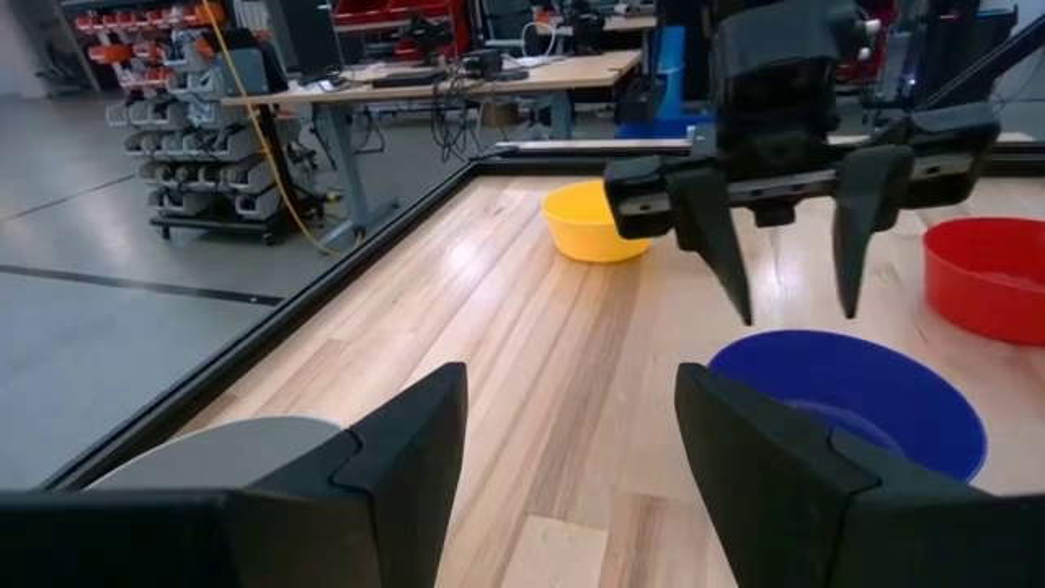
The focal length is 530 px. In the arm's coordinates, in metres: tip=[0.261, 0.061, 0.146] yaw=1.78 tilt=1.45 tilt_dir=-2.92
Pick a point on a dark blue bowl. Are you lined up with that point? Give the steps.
Dark blue bowl: pixel (840, 376)
Where the gripper would land if it went straight down: below the image
Error right in the image ≈ 0.154 m
Error up in the image ≈ 0.153 m
Image right, in the arm's axes = (cos(yaw), sin(yaw)) = (cos(1.78), sin(1.78)) = (-0.208, 0.978)
Image up, in the arm's axes = (-sin(yaw), cos(yaw)) = (-0.978, -0.208)
Move = error right · image right + error up · image up = 0.154 · (-0.208, 0.978) + 0.153 · (-0.978, -0.208) = (-0.182, 0.119) m
New position = tip + move = (0.261, 0.061) + (-0.182, 0.119) = (0.079, 0.180) m
Distance to move = √((-0.182)² + 0.119²) = 0.217 m
Lined up (within 0.02 m)? 0.217 ≥ 0.02, so no
